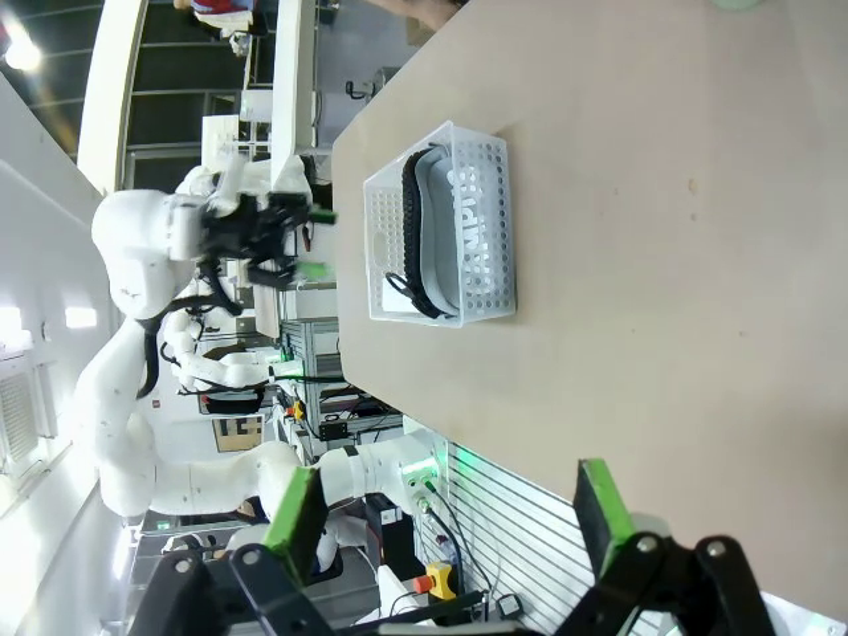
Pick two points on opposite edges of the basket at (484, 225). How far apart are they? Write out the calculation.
Real size ≈ 21.3 cm
Edge pixels: (432, 131), (443, 325)
Apparent size = √((443 − 432)² + (325 − 131)²) = 194 px
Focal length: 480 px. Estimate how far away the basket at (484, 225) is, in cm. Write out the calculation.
Depth = focal length × real size ÷ apparent size = 480 × 21.3 ÷ 194 = 52.7 cm
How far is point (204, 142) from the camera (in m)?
4.726
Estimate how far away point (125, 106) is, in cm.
497.9
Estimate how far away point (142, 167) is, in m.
5.590
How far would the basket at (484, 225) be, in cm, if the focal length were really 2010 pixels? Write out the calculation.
Depth = focal length × real size ÷ apparent size = 2010 × 21.3 ÷ 194 = 220.7 cm
